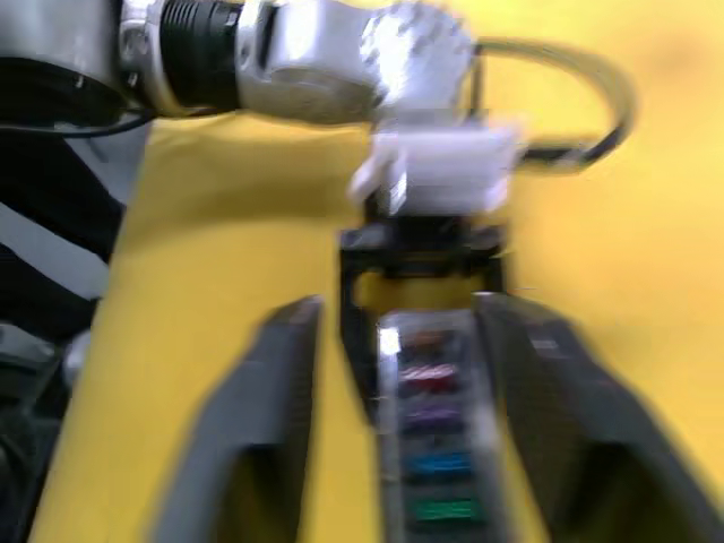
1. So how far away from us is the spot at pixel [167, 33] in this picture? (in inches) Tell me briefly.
Looking through the camera, the spot at pixel [167, 33] is about 8.1in away.
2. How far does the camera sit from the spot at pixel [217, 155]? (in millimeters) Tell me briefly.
The range from the camera to the spot at pixel [217, 155] is 300mm.
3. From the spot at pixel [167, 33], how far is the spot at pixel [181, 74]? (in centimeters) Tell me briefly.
The 3D distance between the spot at pixel [167, 33] and the spot at pixel [181, 74] comes to 1.8cm.
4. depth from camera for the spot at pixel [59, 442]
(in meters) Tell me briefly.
The spot at pixel [59, 442] appears at a camera distance of 0.214m.
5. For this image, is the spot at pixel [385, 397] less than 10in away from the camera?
Yep.
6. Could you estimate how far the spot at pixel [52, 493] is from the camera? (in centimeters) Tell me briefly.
The spot at pixel [52, 493] is at a depth of 20.2cm.
